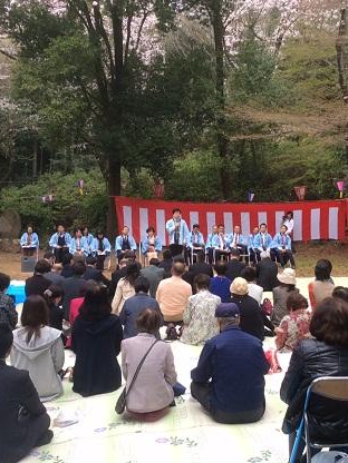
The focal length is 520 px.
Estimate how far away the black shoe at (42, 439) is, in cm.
337.3
